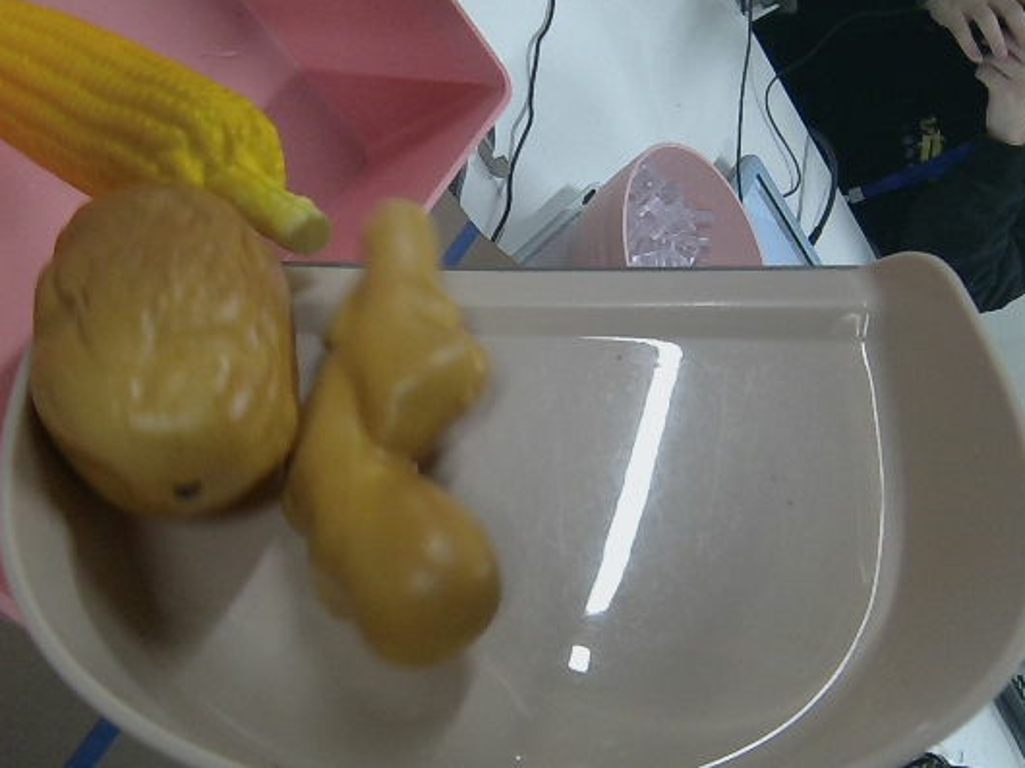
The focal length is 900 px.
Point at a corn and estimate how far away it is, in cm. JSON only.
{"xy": [103, 111], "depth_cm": 26.6}
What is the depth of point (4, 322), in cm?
35.2
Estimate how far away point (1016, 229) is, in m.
1.086
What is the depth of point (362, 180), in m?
0.474
